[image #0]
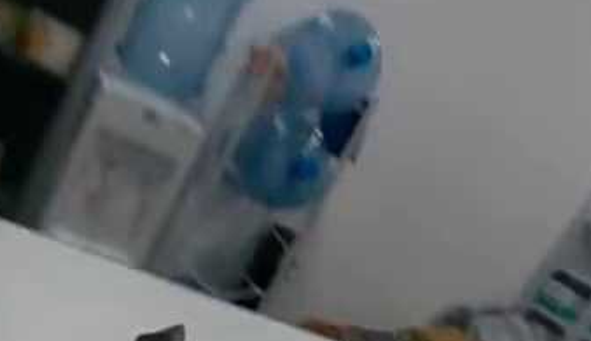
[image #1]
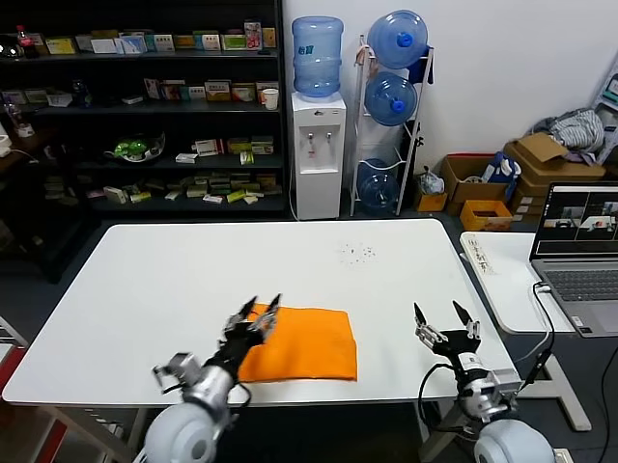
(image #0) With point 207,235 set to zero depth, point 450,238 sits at 0.37 metres.
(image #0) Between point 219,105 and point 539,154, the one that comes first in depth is point 219,105.
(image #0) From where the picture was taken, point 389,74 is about 2.11 metres away.
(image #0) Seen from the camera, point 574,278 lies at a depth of 2.56 metres.
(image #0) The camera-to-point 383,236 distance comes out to 2.31 metres.
